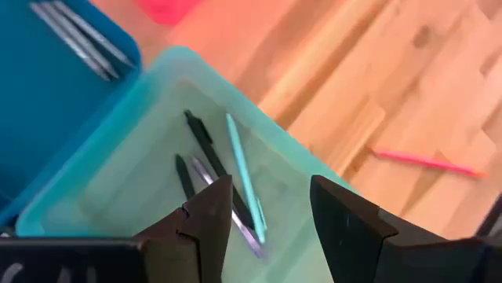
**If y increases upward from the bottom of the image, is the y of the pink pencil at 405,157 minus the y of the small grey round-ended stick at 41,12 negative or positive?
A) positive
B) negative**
B

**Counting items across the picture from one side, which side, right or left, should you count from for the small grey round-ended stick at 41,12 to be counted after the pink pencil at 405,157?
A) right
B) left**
A

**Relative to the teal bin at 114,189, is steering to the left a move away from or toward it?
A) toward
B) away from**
A

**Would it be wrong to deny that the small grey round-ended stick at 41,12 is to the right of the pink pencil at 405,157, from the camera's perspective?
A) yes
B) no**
B

